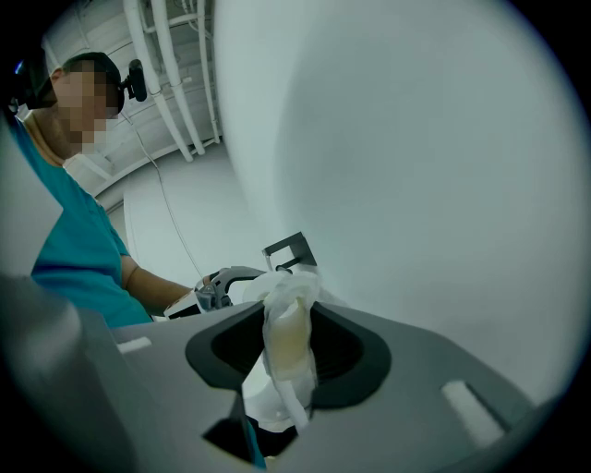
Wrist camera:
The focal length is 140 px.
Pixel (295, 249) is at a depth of 45.0 cm.
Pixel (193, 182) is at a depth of 134.1 cm.
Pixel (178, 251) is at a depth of 119.5 cm.
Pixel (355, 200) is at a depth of 16.4 cm.
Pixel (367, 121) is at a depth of 10.1 cm.
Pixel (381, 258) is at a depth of 15.7 cm.
